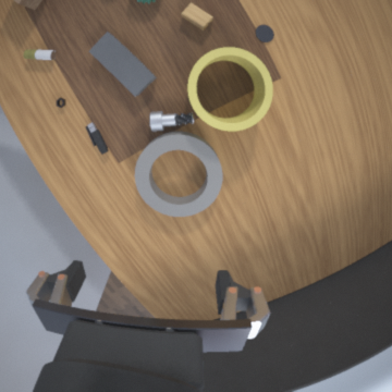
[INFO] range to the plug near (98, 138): 29.2 cm
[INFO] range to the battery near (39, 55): 23.1 cm
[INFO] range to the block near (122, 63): 24.5 cm
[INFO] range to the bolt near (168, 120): 27.5 cm
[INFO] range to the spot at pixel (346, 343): 29.8 cm
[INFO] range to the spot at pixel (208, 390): 33.7 cm
